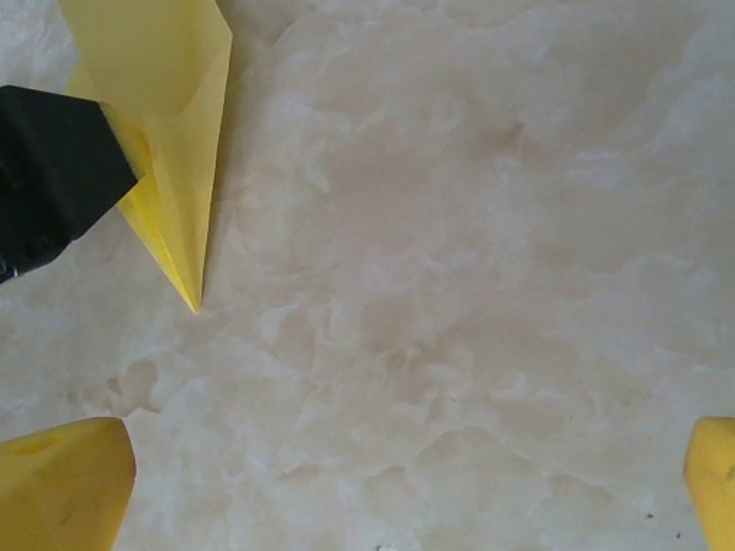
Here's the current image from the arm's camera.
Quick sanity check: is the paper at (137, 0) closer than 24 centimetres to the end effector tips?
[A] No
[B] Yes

[A] No

